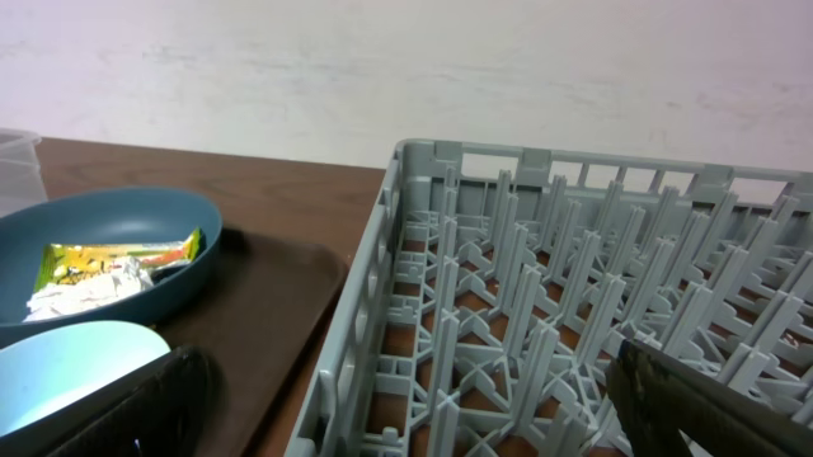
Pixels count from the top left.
The light blue bowl near [71, 359] has a depth from the camera of 24.9 cm.
Centering the tool tip on the light blue bowl near [71, 359] calls for a sideways translation of 20.3 cm left.
